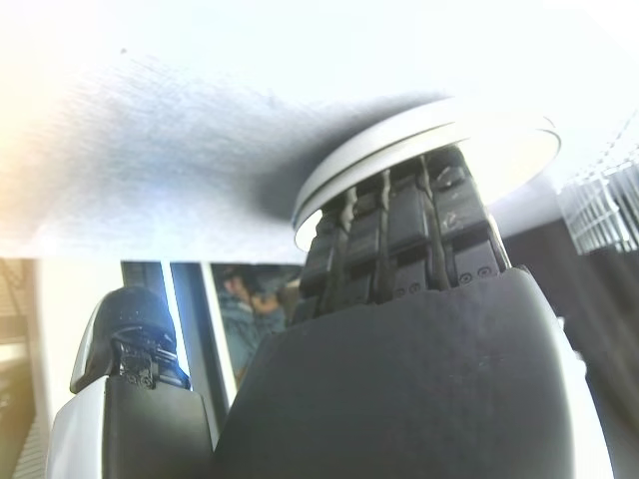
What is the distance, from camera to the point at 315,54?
143 millimetres

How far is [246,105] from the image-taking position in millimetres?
157

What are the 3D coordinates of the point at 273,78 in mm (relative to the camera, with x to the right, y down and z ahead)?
(-32, -78, 147)

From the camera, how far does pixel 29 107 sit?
0.122 m

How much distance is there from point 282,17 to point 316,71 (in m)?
0.031

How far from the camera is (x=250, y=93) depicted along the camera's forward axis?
0.151m

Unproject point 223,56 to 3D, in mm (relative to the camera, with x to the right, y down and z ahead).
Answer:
(-49, -79, 130)

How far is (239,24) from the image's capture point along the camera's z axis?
0.396 feet

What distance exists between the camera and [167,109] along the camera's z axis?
0.476 feet

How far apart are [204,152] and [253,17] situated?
0.082 meters

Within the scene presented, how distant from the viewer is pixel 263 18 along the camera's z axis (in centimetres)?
12.1

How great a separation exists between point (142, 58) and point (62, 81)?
32 millimetres

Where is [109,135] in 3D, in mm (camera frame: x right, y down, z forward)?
(-111, -52, 147)

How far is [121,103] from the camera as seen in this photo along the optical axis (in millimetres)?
135

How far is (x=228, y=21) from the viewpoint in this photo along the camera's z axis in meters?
0.118
